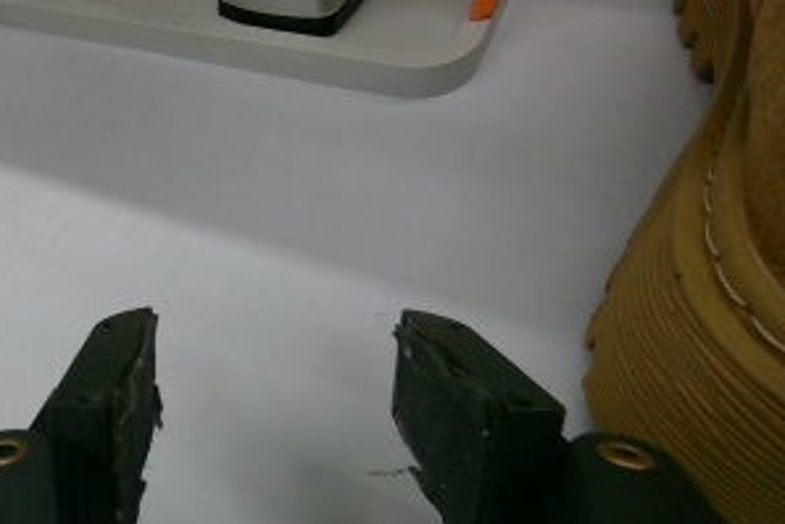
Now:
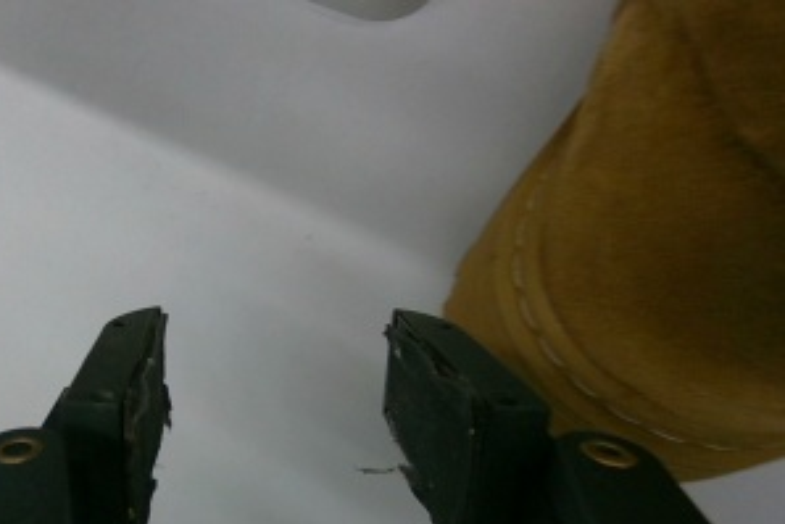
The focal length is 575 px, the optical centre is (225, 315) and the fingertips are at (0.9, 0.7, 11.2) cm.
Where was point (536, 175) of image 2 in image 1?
[705, 151]
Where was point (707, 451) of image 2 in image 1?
out of view
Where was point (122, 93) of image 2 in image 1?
[142, 182]
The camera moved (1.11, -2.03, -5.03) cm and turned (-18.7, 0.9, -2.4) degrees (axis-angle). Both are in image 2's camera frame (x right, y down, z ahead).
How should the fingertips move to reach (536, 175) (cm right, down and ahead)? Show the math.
In image 1: (705, 151)
Lens distortion: small
Without the rotation = (705, 151) rotated by (18.7, -0.9, 2.4) degrees = (776, -52)
Parallax in x = 776 - 536 = 240 px
Pixels from centre = 776 - 225 = 551 px
Depth = (focal length · move right - pixels from centre · move ahead) / parallax = (575 · 1.11 - 551 · (-5.03)) / 240 = (638.25 - (-2771.53)) / 240 = 3409.78 / 240 = 14.2 cm
Right of the camera = (x - centre x) · depth / focal length = (536 - 225) · 14.2 / 575 = 7.7 cm
Down from the camera = (y - centre y) · depth / focal length = (175 - 315) · 14.2 / 575 = -3.5 cm
From the fingertips = (right, down, depth) - fingertips = (7.7, -3.5, 14.2) - (0.9, 0.7, 11.2) = (6.8, -4.2, 3.0) cm
If I closed now, would that point be between the fingertips? no
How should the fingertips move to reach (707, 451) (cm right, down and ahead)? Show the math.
In image 1: out of view, so can't triangulate
Depth ≈ 12.4 cm
Right of the camera = (x - centre x) · depth / focal length = (707 - 225) · 12.4 / 575 = 10.4 cm
Down from the camera = (y - centre y) · depth / focal length = (451 - 315) · 12.4 / 575 = 2.9 cm
From the fingertips = (right, down, depth) - fingertips = (10.4, 2.9, 12.4) - (0.9, 0.7, 11.2) = (9.5, 2.2, 1.2) cm
If I closed now, would that point be between the fingertips? no
